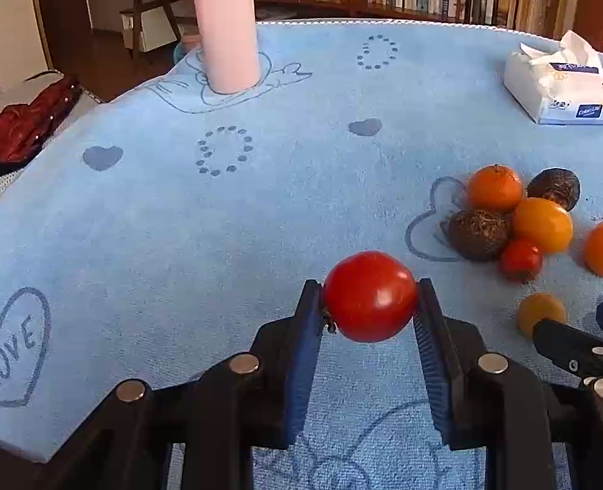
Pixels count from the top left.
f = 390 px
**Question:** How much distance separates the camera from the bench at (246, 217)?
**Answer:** Its depth is about 0.263 meters.

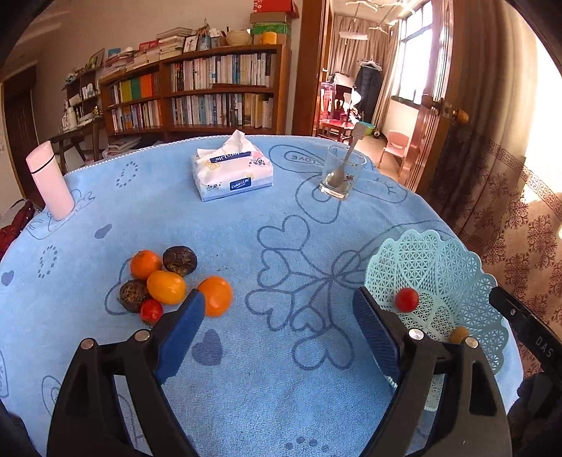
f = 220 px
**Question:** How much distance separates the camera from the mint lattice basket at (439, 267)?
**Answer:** Its depth is about 0.228 meters.

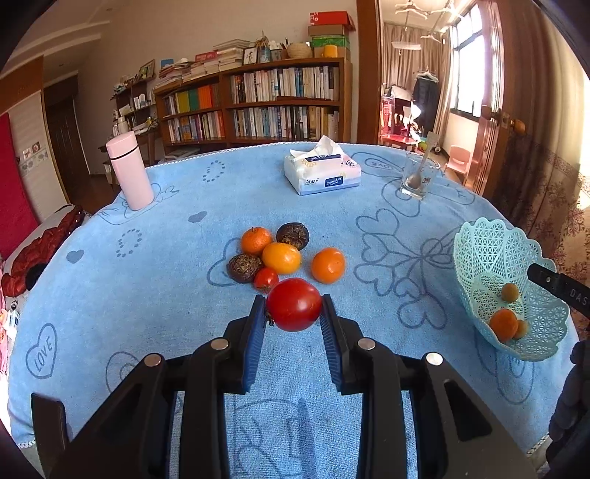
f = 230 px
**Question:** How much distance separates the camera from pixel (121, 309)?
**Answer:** Its depth is about 0.209 meters.

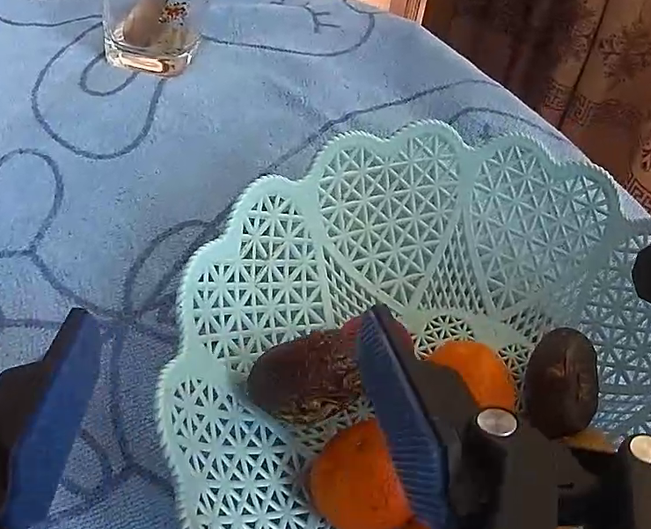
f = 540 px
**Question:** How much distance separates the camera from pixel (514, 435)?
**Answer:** Its depth is about 0.082 meters.

